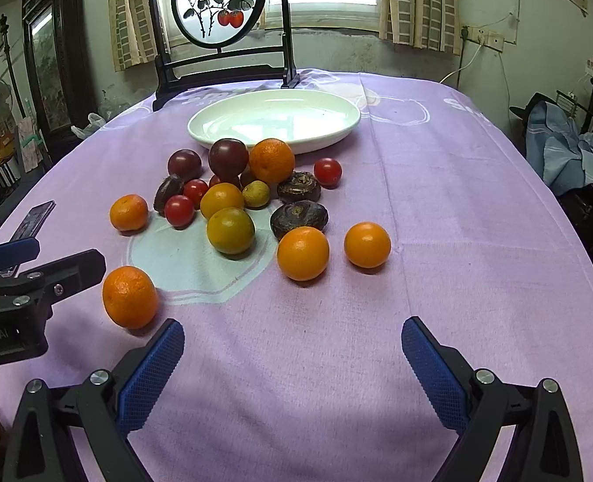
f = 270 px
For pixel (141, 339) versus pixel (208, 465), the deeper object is pixel (141, 339).
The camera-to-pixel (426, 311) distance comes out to 17.0 centimeters.
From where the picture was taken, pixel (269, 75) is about 54.4 centimeters away.
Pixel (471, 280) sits 18.2 centimeters from the camera.
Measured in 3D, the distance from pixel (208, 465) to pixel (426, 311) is 17.3 centimeters.
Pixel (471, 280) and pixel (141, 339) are 25.7 centimeters apart.
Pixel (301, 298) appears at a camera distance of 18.7 centimeters.
